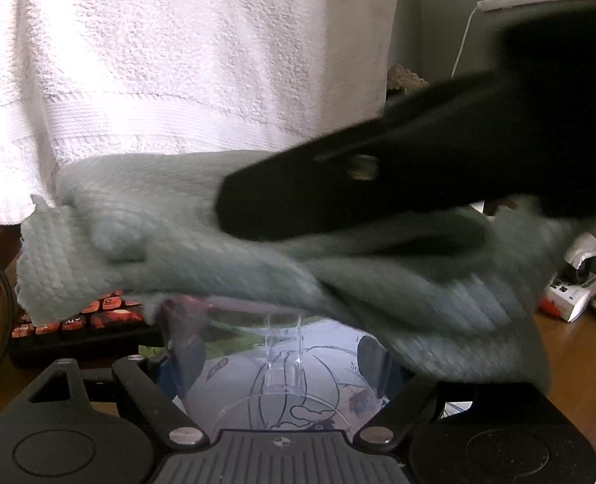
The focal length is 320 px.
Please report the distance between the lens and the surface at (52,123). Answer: The camera is 208 mm from the surface at (52,123).
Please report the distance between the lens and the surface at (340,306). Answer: The camera is 69 mm from the surface at (340,306).
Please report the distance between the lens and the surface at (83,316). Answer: The camera is 195 mm from the surface at (83,316).
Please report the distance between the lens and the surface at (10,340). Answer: The camera is 158 mm from the surface at (10,340).
